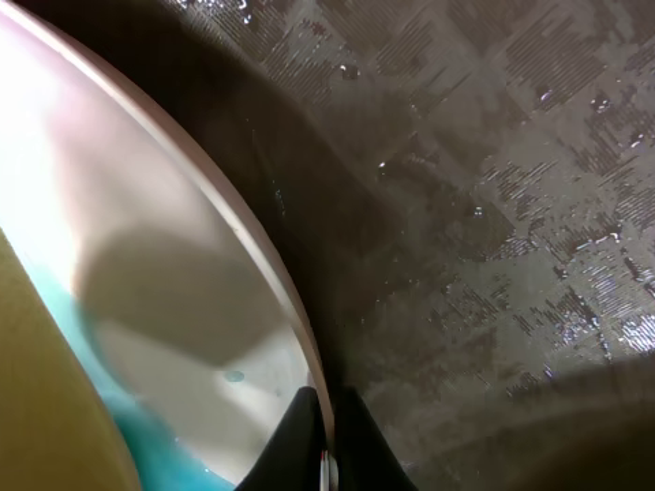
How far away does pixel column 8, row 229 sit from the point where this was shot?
I'd estimate 9.7 centimetres.

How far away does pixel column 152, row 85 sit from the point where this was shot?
I'd estimate 7.6 centimetres.

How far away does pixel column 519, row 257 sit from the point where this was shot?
I'd estimate 7.6 centimetres.

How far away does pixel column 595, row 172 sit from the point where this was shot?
I'd estimate 6.8 centimetres.

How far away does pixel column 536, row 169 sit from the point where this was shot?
I'd estimate 6.9 centimetres.

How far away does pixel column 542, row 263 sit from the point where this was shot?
I'd estimate 7.6 centimetres.

